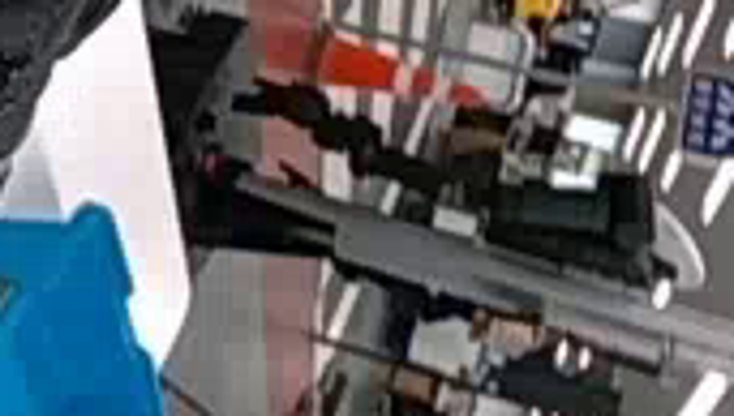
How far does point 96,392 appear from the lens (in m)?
0.748

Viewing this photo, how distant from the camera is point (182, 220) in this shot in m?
2.097

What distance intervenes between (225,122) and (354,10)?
107.17 inches

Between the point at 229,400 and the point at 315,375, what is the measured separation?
1.968 meters

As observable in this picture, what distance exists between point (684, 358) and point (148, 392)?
1.667 meters

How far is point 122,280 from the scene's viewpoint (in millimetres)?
620

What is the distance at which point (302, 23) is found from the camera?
12.954ft

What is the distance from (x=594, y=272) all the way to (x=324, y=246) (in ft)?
1.897

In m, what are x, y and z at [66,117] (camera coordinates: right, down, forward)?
(-0.208, -0.062, 0.620)

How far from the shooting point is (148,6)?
7.331 ft

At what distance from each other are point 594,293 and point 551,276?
0.094 m

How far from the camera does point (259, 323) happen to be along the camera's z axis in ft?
15.484

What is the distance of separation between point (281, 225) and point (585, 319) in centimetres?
68.4

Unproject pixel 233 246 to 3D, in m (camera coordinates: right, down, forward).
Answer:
(-0.318, 0.091, 2.193)

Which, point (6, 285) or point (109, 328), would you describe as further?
point (109, 328)

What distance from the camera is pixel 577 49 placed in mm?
12969

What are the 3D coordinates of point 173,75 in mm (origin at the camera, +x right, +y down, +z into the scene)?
(-443, -305, 2081)

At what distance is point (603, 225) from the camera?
199.4 centimetres

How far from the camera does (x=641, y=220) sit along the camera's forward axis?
1.995m
